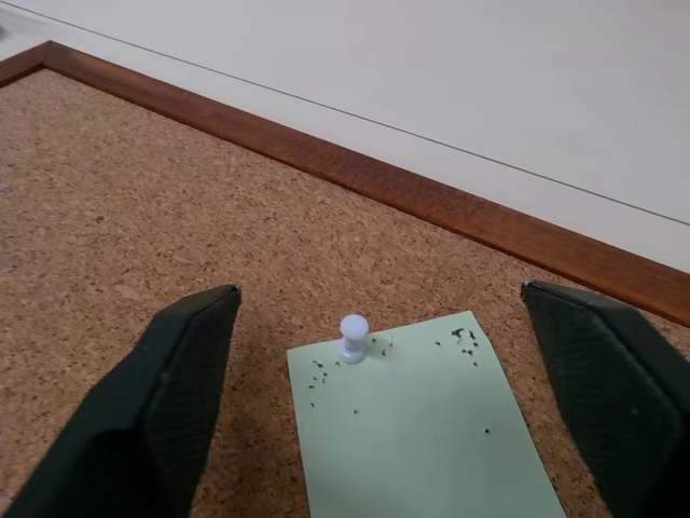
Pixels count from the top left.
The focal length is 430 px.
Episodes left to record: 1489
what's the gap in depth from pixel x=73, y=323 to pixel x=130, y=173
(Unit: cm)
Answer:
Something like 4.2 cm.
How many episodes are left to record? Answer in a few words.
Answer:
1489 episodes
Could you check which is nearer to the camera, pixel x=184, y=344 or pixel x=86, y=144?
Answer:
The nearer one is pixel x=184, y=344.
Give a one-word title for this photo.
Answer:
Corkboard
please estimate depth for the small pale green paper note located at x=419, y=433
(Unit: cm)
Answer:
It's about 9.8 cm away.
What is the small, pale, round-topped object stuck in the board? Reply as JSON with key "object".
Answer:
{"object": "push pin"}
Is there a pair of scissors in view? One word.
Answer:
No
